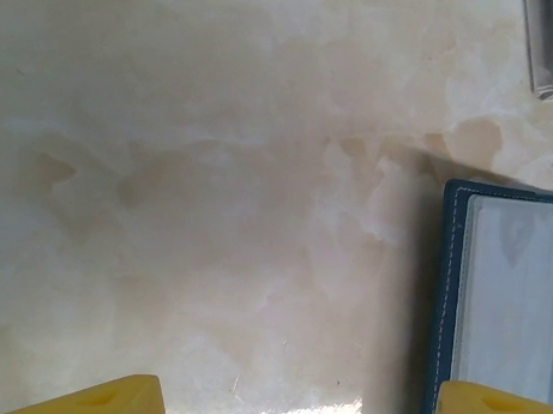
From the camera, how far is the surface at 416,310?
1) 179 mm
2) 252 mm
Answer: 1) 179 mm
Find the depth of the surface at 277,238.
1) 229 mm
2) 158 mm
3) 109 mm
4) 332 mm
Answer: 2) 158 mm
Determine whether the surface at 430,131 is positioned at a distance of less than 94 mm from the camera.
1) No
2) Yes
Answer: 1) No
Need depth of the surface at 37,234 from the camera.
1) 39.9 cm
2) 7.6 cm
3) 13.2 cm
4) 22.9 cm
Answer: 3) 13.2 cm
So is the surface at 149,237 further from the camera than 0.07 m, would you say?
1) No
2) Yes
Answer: 2) Yes
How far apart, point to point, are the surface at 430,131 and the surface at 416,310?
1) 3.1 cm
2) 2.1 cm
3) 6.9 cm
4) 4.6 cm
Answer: 3) 6.9 cm
